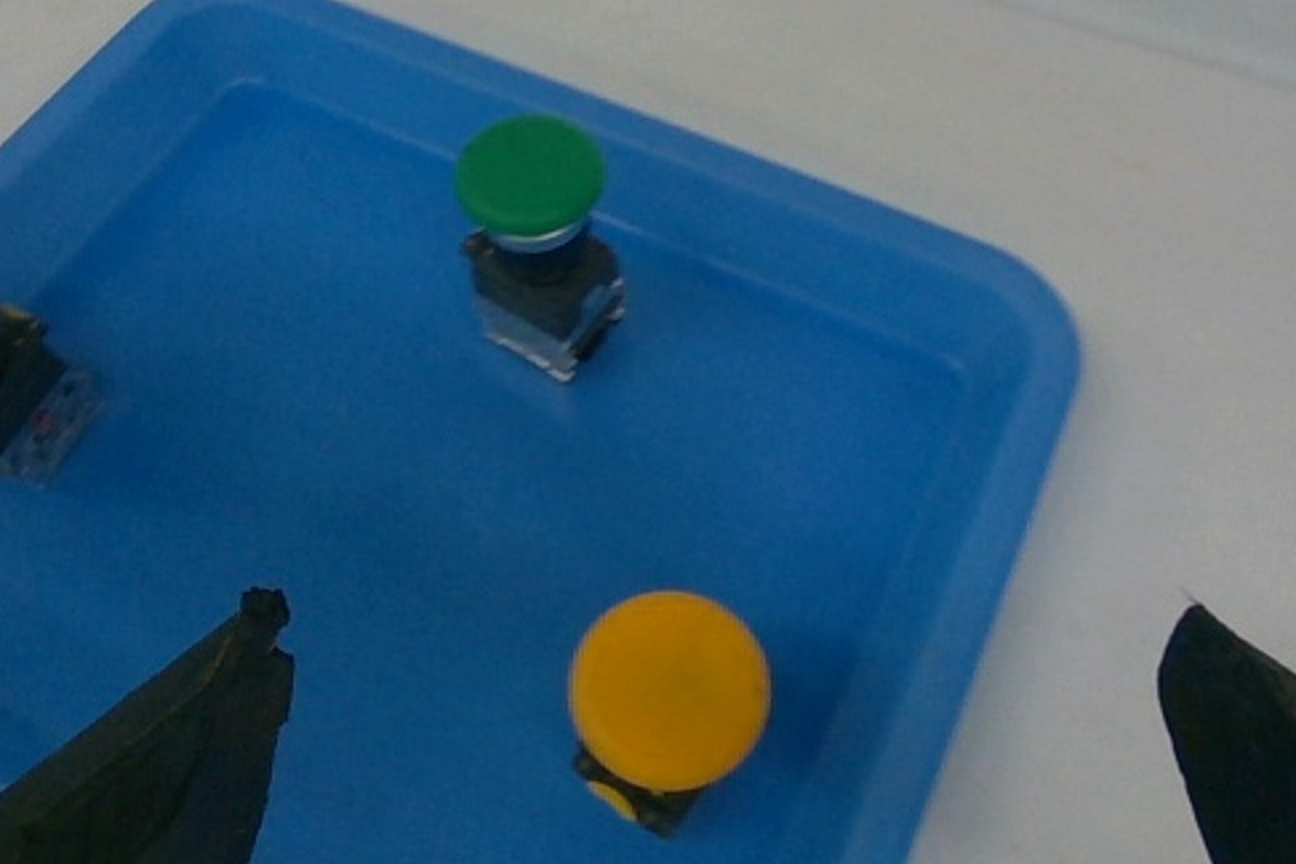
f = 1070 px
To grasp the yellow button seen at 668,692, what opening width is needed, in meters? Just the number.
0.041
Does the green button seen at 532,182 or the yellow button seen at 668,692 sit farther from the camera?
green button
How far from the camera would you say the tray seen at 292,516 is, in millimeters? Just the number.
320
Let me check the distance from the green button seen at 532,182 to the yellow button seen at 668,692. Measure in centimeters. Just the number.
13.9
